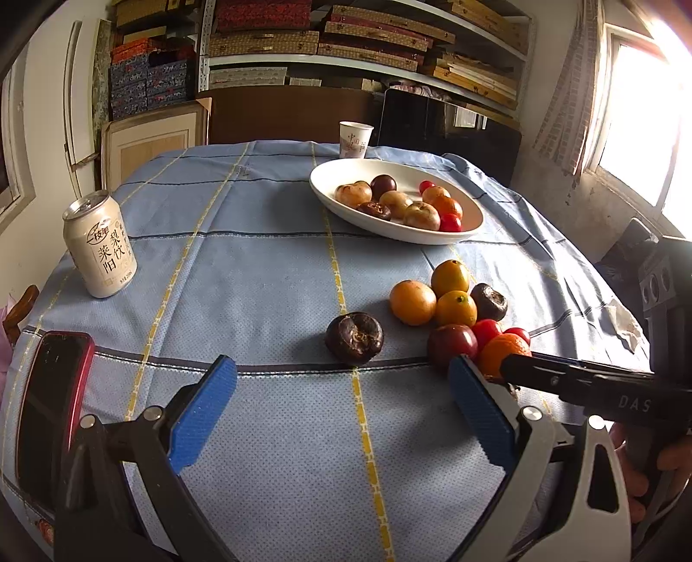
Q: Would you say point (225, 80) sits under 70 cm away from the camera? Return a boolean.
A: false
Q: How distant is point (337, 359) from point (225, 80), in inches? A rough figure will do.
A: ~57 in
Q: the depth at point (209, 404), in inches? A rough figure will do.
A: ~3 in
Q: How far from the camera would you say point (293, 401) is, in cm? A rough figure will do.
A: ~16 cm
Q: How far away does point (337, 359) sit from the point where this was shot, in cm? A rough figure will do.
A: ~18 cm
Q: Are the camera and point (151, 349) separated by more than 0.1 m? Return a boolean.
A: true
